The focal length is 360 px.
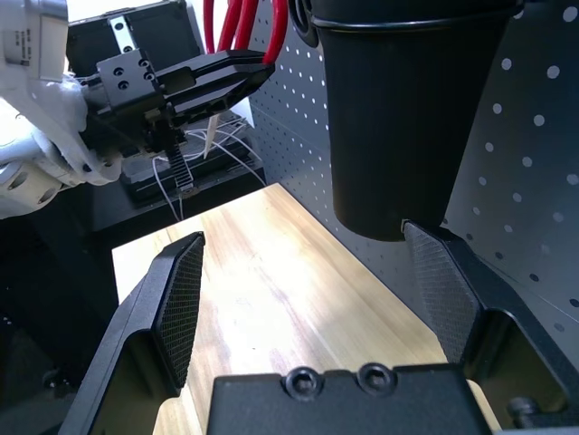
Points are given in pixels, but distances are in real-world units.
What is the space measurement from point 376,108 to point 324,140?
243 millimetres

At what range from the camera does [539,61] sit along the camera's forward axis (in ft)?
0.531

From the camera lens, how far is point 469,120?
146 millimetres

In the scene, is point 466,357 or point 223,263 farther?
point 223,263

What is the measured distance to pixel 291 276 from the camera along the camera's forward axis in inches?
16.09

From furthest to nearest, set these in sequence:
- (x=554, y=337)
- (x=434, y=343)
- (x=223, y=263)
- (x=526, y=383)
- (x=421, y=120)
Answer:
1. (x=223, y=263)
2. (x=434, y=343)
3. (x=554, y=337)
4. (x=421, y=120)
5. (x=526, y=383)

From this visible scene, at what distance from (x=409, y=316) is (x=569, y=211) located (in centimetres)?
19.9

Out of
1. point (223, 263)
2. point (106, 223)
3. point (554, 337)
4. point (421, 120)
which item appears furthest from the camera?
point (106, 223)

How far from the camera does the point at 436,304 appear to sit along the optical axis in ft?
0.343

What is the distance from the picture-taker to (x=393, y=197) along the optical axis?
6.17 inches

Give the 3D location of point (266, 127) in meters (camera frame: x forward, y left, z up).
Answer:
(0.524, 0.027, 0.131)

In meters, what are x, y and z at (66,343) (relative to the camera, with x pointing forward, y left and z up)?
(0.787, 0.486, -0.283)

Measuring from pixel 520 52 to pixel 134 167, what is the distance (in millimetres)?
765

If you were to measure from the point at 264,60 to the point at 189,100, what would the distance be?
0.061 meters

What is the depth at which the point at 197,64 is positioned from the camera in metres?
0.238

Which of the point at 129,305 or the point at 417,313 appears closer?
the point at 129,305

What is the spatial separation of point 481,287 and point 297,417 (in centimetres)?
5.5

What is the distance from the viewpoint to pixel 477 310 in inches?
3.15

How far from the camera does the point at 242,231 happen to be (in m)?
0.487

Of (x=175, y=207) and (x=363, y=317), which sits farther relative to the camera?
(x=175, y=207)

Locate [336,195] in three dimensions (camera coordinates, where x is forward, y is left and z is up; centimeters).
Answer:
(18.1, -2.6, 1.1)

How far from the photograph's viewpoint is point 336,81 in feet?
0.471

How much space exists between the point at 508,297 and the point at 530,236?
5.81 inches
